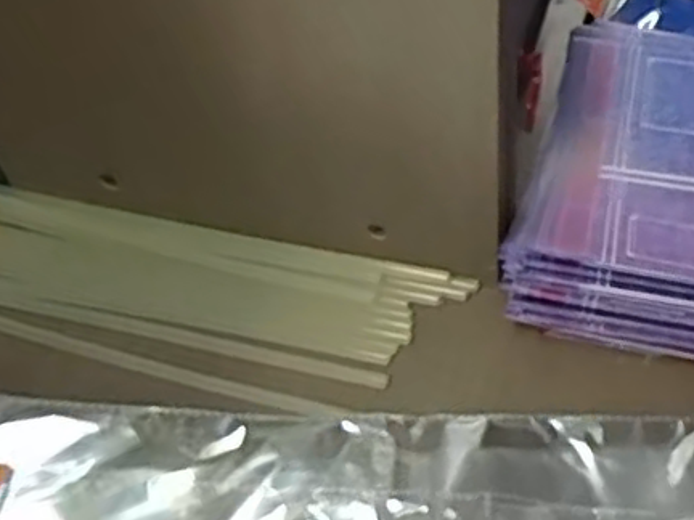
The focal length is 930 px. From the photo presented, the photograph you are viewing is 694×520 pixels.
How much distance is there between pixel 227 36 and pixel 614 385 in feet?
0.91

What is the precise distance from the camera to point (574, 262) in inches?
17.97

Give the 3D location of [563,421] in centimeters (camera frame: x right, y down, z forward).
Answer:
(11.1, 8.3, 47.3)

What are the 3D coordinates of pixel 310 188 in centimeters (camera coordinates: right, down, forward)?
(-1.7, -4.1, 54.1)

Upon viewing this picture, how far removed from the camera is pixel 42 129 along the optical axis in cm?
70.7

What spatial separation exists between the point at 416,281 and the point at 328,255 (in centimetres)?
5.5

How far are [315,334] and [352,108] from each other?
0.421 ft

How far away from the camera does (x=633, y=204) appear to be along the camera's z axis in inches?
19.95

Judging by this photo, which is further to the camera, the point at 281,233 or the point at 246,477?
the point at 281,233

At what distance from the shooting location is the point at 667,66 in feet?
1.85

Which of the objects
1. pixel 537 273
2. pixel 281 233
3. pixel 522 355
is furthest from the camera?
pixel 281 233

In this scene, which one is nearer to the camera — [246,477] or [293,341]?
[246,477]

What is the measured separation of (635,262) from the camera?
0.45 metres

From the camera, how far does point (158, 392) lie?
52.1 centimetres

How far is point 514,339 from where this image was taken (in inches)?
20.36

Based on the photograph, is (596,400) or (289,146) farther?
(289,146)

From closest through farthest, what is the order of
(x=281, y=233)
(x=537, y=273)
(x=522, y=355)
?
(x=537, y=273) → (x=522, y=355) → (x=281, y=233)

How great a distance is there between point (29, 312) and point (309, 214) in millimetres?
158

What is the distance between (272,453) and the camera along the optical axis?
0.49m

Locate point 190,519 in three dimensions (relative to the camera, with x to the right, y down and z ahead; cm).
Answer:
(-6.7, 11.9, 47.6)

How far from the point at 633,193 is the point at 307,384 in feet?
0.68

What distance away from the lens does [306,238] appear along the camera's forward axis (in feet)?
1.85

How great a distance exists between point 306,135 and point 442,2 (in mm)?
117
